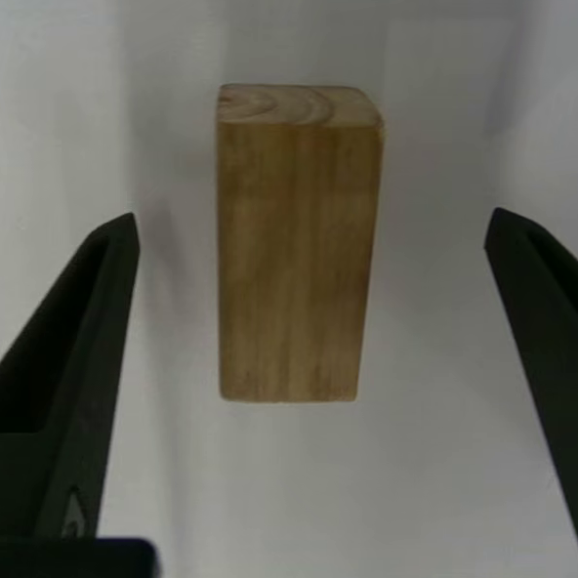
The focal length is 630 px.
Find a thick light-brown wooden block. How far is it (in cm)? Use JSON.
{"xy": [297, 132], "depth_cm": 9.6}
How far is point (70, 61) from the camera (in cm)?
12.7
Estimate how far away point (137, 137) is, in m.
0.134
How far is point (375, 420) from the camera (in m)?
0.174
